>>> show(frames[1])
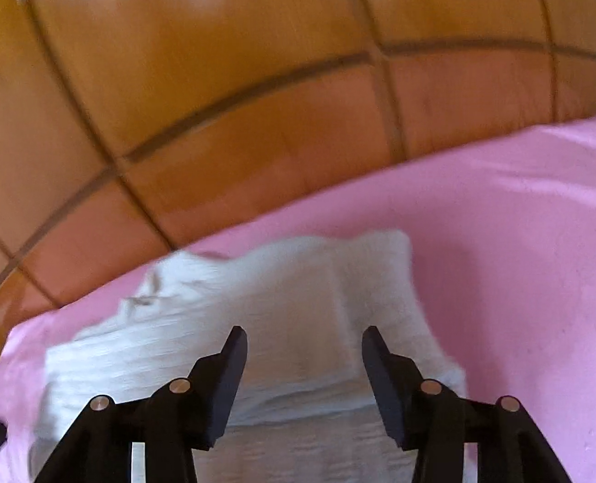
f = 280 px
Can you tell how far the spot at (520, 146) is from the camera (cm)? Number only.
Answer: 30.8
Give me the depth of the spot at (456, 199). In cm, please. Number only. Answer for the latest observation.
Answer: 27.2
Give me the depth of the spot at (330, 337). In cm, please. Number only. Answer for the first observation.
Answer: 16.4
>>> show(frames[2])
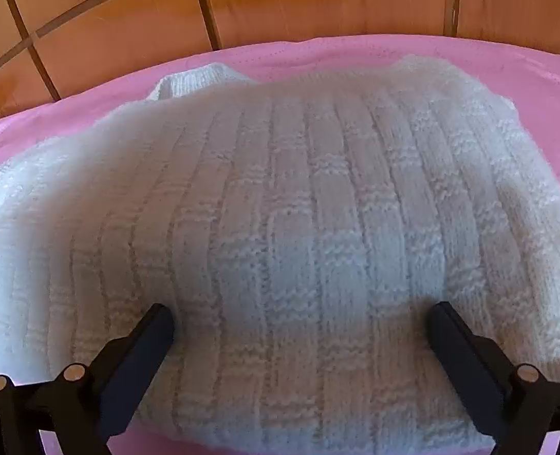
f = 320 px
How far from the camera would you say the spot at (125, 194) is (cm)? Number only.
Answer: 13.9
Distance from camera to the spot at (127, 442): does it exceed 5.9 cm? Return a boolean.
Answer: True
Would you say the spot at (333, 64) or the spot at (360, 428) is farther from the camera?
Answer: spot at (333, 64)
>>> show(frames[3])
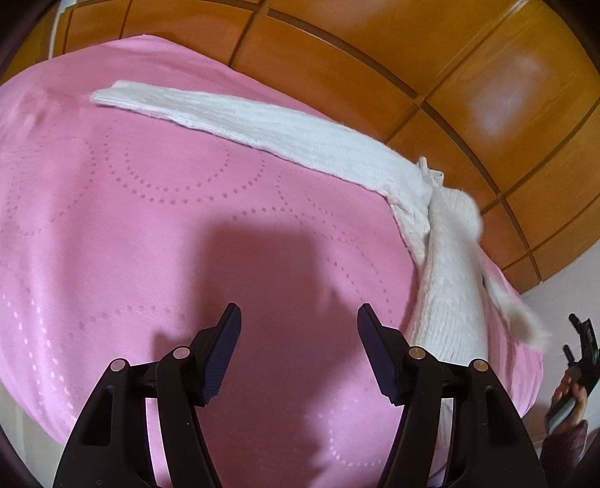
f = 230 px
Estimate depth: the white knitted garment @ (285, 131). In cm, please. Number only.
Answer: 24.8
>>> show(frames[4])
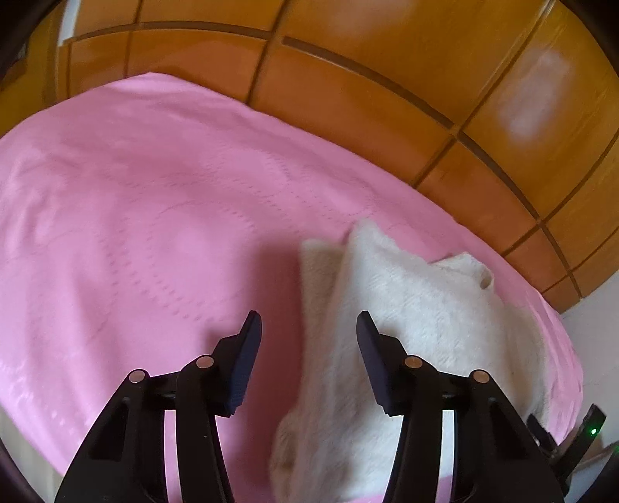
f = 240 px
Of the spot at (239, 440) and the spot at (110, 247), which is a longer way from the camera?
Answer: spot at (110, 247)
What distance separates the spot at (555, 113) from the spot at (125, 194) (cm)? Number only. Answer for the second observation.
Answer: 35.9
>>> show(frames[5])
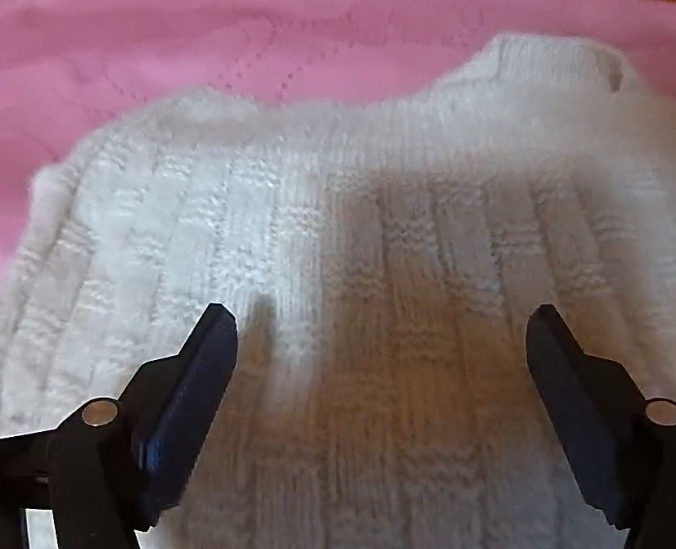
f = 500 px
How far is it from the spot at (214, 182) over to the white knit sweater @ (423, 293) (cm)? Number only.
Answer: 8.7
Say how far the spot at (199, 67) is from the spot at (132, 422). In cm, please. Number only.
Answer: 26.0
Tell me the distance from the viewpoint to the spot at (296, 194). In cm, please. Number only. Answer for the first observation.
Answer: 40.0
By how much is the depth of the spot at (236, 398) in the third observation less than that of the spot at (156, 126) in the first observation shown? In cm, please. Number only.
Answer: 20.9
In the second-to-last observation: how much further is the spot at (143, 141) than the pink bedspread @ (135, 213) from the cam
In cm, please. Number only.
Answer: 5.1
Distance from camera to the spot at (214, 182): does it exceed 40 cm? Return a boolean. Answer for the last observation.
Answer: False
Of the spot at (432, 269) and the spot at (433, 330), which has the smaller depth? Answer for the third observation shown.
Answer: spot at (433, 330)
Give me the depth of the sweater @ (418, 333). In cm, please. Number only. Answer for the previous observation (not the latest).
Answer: 16.6
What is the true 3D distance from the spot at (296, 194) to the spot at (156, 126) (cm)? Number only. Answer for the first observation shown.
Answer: 21.6
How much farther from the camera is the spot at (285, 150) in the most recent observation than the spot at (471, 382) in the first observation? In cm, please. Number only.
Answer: 5.7
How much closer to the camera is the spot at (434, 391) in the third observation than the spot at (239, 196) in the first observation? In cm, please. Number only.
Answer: 33.8
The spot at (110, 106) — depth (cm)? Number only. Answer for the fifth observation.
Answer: 26.6
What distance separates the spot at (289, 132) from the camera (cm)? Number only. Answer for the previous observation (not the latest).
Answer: 38.1
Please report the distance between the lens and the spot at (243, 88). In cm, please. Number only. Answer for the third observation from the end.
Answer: 31.8
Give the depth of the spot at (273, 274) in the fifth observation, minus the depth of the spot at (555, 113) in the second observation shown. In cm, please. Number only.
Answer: -5.1
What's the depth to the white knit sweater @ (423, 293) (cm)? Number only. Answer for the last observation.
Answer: 14.7
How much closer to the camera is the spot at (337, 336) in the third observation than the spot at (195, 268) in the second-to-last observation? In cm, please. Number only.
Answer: 2.3
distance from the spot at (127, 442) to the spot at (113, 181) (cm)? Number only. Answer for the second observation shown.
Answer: 13.0
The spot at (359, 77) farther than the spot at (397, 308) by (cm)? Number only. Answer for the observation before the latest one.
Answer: 15.9
